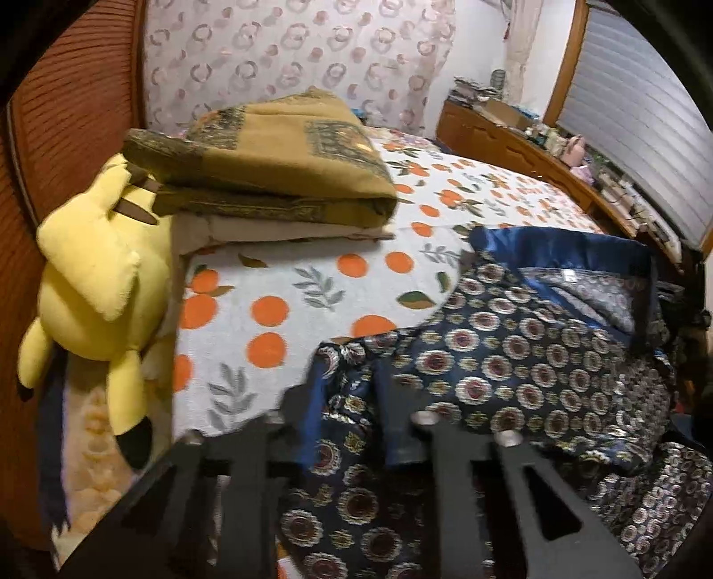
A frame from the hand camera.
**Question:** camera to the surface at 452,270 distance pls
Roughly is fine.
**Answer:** roughly 19 centimetres

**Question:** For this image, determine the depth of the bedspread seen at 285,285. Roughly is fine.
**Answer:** roughly 15 centimetres

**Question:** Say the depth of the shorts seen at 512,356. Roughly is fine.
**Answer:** roughly 13 centimetres

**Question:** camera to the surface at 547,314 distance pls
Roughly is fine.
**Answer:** roughly 15 centimetres

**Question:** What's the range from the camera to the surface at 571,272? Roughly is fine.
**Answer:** roughly 19 centimetres

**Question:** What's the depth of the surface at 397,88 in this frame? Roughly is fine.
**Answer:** roughly 154 centimetres

